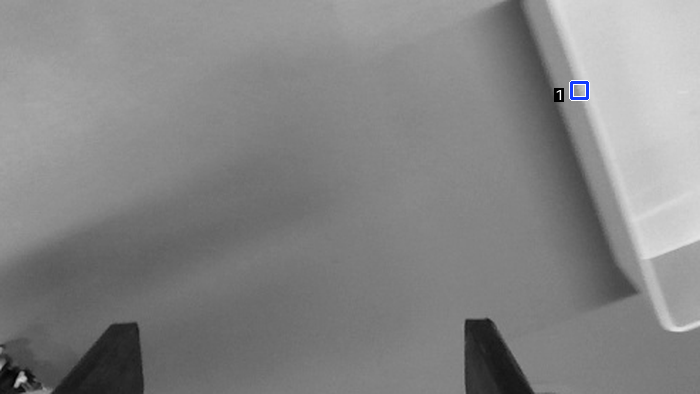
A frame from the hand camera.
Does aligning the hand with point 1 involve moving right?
Yes

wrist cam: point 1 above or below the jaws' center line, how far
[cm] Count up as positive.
5.7

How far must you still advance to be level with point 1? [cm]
28.4

